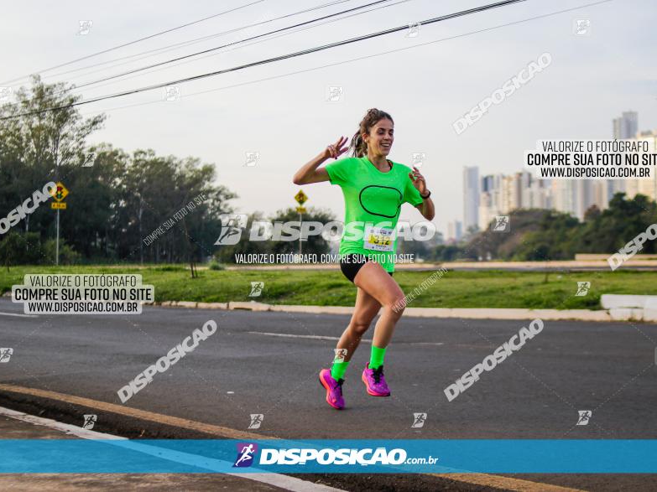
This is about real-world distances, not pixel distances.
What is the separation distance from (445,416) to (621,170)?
392 inches

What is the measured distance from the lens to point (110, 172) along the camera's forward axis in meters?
59.6

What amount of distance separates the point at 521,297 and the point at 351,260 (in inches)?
518

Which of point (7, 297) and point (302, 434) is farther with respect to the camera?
point (7, 297)

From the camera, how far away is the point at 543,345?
10.4 meters

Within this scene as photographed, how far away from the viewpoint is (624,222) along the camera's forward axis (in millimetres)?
54237

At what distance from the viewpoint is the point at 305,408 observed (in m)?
6.03

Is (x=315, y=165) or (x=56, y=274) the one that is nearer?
(x=315, y=165)

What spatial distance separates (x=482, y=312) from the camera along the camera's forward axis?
16.1 metres

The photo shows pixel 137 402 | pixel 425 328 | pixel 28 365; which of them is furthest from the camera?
pixel 425 328

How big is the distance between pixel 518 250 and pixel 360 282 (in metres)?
50.7

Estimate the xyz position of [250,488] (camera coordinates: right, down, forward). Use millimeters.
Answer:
(-388, 1207, 3843)

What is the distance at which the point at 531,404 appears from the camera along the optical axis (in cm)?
615

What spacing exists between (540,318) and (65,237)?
4148 centimetres

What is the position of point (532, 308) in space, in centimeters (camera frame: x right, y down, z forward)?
(429, 131, 1620)

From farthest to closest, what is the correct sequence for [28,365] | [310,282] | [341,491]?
[310,282] > [28,365] > [341,491]

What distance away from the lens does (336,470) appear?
13.8ft

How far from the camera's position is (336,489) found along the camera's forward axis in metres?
3.89

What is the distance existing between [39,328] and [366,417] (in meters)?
9.34

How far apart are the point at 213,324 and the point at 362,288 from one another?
9.18 m

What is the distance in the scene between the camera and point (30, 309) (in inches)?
713

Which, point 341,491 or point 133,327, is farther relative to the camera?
point 133,327

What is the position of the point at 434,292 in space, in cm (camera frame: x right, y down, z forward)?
(278, 122, 2029)
